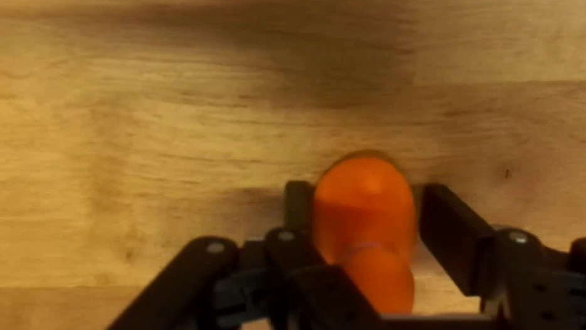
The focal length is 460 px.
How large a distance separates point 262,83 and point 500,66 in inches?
3.06

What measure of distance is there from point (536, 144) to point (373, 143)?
0.056 m

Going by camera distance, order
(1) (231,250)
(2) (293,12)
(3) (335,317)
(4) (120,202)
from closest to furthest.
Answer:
(3) (335,317) → (1) (231,250) → (2) (293,12) → (4) (120,202)

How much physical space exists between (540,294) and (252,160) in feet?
0.321

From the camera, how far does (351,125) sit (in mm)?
158

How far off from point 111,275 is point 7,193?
0.161ft

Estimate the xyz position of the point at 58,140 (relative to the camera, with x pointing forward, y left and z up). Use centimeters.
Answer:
(16.1, 8.3, 0.9)

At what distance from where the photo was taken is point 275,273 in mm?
115

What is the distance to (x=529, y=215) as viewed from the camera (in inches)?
6.70

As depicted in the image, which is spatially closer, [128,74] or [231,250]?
[231,250]

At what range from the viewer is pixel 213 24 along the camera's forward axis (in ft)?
0.481

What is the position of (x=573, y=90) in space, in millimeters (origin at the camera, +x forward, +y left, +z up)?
(155, -93, 25)

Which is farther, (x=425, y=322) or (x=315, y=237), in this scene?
(x=315, y=237)

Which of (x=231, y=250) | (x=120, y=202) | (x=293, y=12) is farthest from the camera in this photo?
(x=120, y=202)

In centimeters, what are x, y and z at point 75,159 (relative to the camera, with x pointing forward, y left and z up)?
(16.3, 7.8, 0.2)

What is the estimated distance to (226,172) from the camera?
16.4 cm

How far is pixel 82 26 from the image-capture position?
0.147 meters

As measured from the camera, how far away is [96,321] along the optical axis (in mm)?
188

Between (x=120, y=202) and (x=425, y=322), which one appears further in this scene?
(x=120, y=202)

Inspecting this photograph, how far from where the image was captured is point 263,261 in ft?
0.397

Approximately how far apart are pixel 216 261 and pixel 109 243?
0.083 meters

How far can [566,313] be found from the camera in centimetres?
9.0

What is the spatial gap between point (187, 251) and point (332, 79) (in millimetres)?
74
